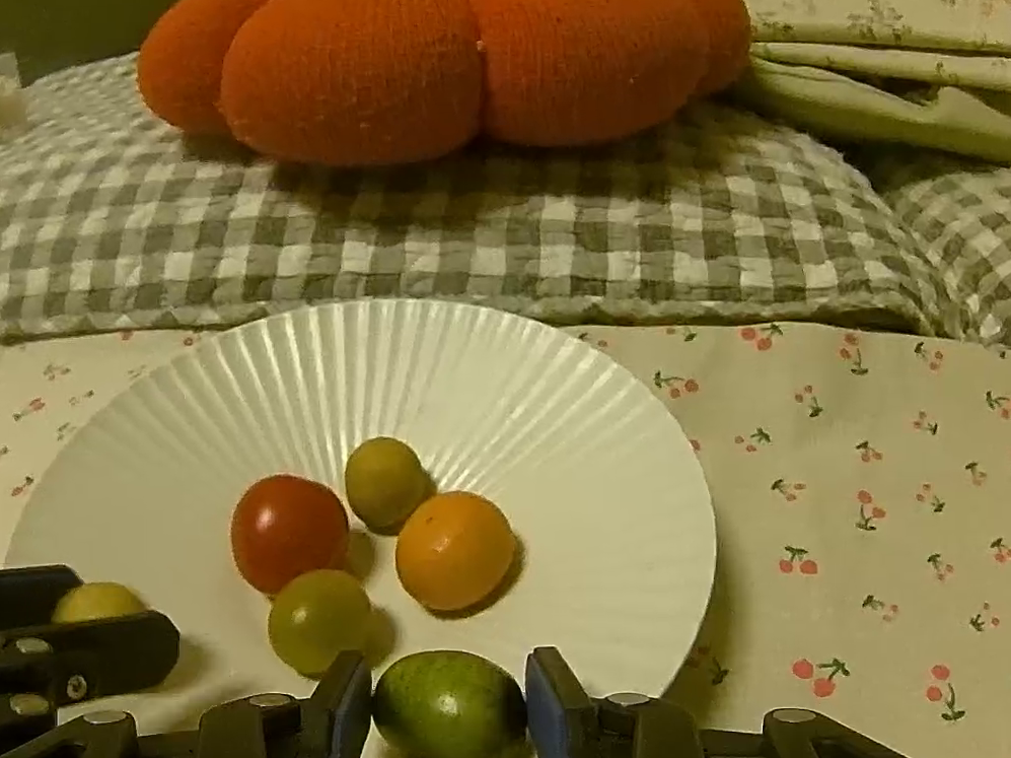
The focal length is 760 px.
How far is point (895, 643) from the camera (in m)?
0.20
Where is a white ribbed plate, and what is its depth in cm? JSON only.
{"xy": [507, 409], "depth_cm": 26.0}
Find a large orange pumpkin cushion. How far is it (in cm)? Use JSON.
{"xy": [394, 52], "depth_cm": 28.9}
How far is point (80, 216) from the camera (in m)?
0.36
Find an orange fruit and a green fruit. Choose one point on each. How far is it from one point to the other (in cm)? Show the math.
Orange fruit: at (456, 542), depth ≈ 21.2 cm
Green fruit: at (321, 615), depth ≈ 19.9 cm
Offset across the image ≈ 4.1 cm
Depth offset = 21.2 - 19.9 = 1.3 cm
Distance = sqrt(offset across the image^2 + depth offset^2) = sqrt(4.1^2 + 1.3^2) = 4.3 cm
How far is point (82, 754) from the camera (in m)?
0.08
